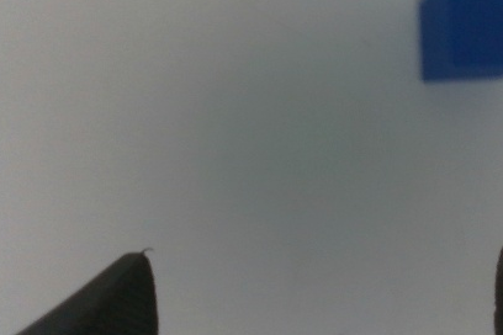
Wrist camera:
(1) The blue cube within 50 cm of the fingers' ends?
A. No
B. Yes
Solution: B
